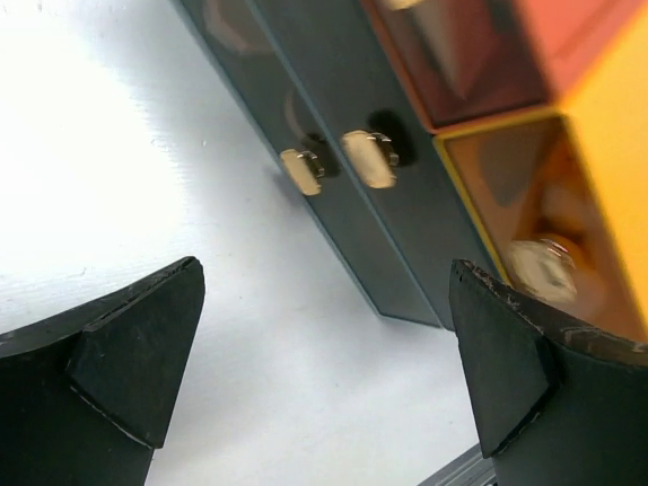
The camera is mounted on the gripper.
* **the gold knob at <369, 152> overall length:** 1.5 in
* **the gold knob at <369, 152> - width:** 1.0 in
